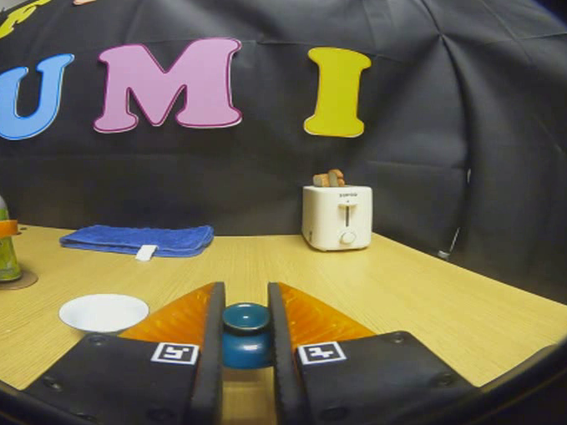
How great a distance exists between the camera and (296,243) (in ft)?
1.871

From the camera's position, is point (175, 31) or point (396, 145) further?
point (396, 145)

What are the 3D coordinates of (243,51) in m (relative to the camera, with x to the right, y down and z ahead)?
(-0.075, -0.420, 0.461)

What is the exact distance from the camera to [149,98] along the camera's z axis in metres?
0.454

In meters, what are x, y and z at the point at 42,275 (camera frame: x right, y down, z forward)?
(-0.363, 0.123, 0.232)

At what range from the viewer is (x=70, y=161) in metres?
0.454

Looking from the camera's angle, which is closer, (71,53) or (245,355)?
(245,355)

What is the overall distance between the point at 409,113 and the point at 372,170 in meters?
0.217

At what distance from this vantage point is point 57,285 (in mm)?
223

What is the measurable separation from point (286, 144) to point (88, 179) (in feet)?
1.670

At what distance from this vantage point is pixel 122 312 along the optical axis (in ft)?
0.597

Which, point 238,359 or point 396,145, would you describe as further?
point 396,145

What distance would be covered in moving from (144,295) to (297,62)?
2.015 feet

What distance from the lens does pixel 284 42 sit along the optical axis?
0.468 meters

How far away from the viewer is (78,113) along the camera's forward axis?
1.336 feet

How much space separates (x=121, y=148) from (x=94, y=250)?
0.280 m

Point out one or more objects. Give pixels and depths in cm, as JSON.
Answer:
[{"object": "dark blue teacup lid", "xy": [246, 335], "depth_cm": 10.1}, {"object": "white saucer", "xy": [103, 312], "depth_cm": 17.2}]

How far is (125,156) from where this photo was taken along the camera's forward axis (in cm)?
49.6
